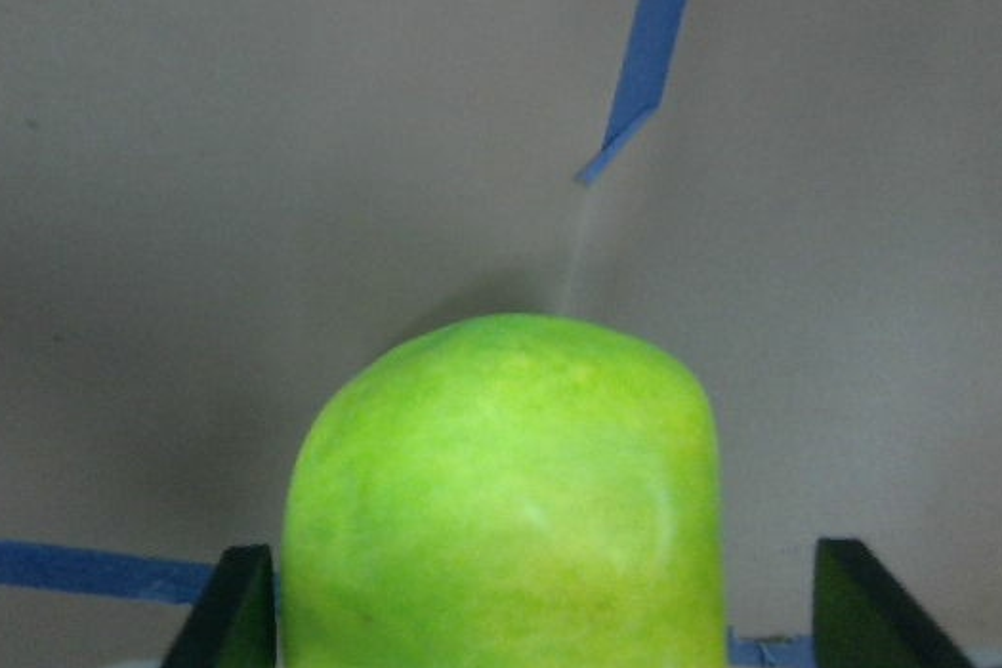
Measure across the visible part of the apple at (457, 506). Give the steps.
True span ≈ 7.7 cm
Opposite edges: (287, 506), (718, 506)
Span in pixels = 718 - 287 = 431 px
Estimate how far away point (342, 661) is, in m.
0.14
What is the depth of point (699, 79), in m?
0.19
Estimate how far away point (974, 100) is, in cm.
19.6
